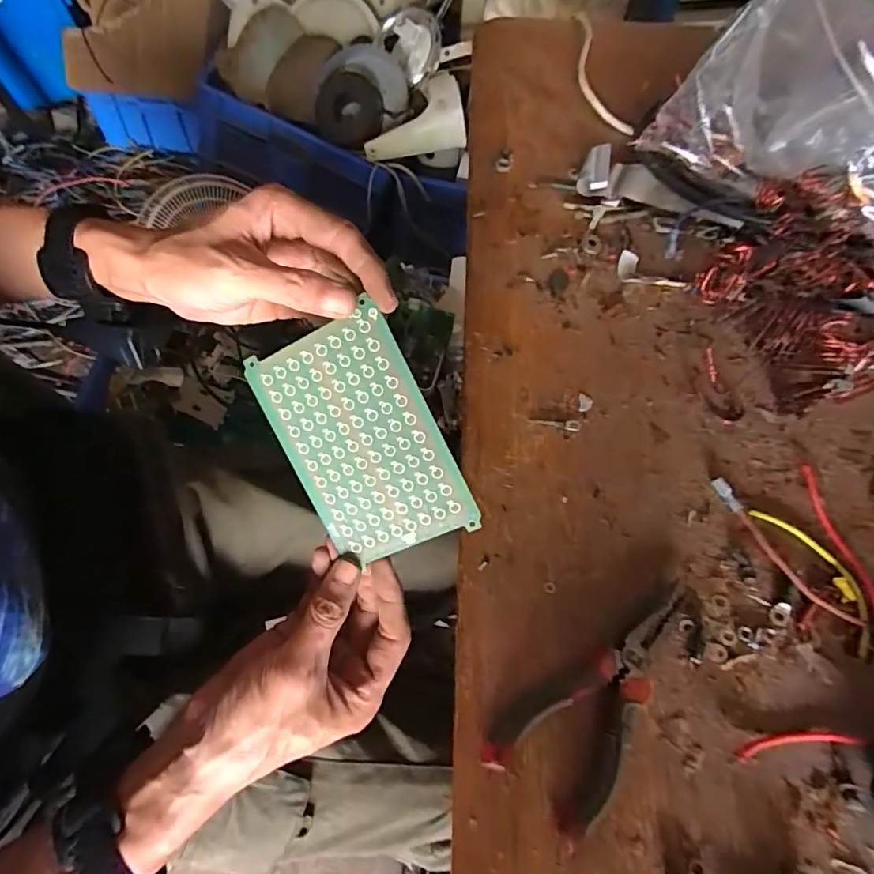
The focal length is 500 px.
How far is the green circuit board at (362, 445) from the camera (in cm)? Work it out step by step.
Edge pixels: (309, 333), (415, 545)
Actual span across the view ≈ 12.8 cm
Apparent span = √((415 − 309)² + (545 − 333)²) = 237 px
Depth = focal length × actual span ÷ apparent span = 500 × 12.8 ÷ 237 = 27.0 cm
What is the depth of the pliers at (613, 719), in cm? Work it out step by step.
Edge pixels: (672, 584), (506, 769)
Actual span across the view ≈ 13.8 cm
Apparent span = √((672 − 506)² + (769 − 584)²) = 249 px
Depth = focal length × actual span ÷ apparent span = 500 × 13.8 ÷ 249 = 27.7 cm
